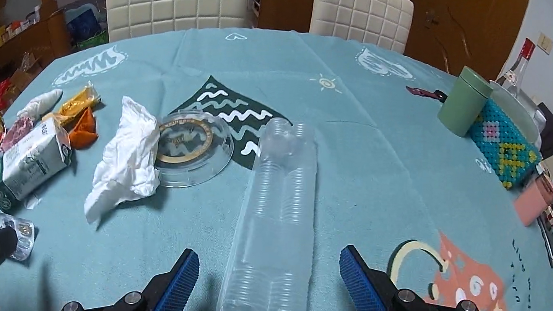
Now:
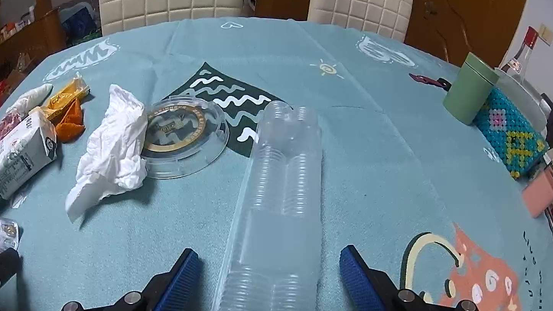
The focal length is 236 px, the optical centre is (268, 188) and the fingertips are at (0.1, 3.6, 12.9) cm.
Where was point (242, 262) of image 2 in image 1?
[245, 261]
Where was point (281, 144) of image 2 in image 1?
[281, 158]
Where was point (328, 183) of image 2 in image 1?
[322, 193]
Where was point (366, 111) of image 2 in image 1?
[361, 125]
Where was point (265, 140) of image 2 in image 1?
[266, 155]
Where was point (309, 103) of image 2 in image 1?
[307, 118]
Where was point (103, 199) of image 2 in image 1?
[119, 204]
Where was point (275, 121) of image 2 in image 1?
[275, 138]
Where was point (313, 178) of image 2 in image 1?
[307, 190]
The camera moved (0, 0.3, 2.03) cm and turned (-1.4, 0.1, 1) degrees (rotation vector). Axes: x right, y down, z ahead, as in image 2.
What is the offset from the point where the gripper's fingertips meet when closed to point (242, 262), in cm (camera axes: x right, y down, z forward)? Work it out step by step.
In image 1: (245, 261)
Lens distortion: small
Without the rotation = (245, 261) rotated by (1.4, -0.1, -1) degrees = (246, 255)
Disparity in y = 255 - 262 = -7 px, too small to triangulate
Depth ≈ 10.7 cm
Right of the camera = (x - centre x) * depth / focal length = (242 - 268) * 10.7 / 236 = -1.2 cm
Down from the camera = (y - centre y) * depth / focal length = (262 - 188) * 10.7 / 236 = 3.4 cm
Offset = (right, down, depth) - fingertips = (-1.2, 3.4, 10.7) - (0.1, 3.6, 12.9) = (-1.3, -0.2, -2.2) cm
Between the fingers? yes
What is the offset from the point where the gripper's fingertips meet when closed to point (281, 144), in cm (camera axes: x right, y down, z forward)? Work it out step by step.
In image 1: (281, 158)
Lens distortion: small
Without the rotation = (281, 158) rotated by (1.4, -0.1, -1) degrees = (280, 152)
Disparity in y = 152 - 144 = 8 px, too small to triangulate
Depth ≈ 15.9 cm
Right of the camera = (x - centre x) * depth / focal length = (281 - 268) * 15.9 / 236 = 0.9 cm
Down from the camera = (y - centre y) * depth / focal length = (144 - 188) * 15.9 / 236 = -3.0 cm
Offset = (right, down, depth) - fingertips = (0.9, -3.0, 15.9) - (0.1, 3.6, 12.9) = (0.8, -6.6, 3.0) cm
Between the fingers? no
